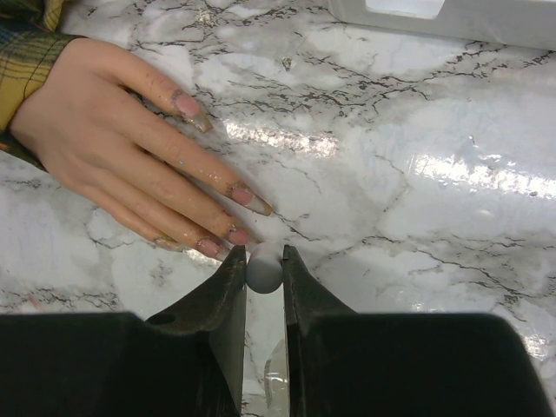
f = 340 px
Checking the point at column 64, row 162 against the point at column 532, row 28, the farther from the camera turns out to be the point at column 64, row 162.
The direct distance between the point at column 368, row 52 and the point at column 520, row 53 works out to 6.7 cm.
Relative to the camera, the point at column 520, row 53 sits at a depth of 15.1 cm.
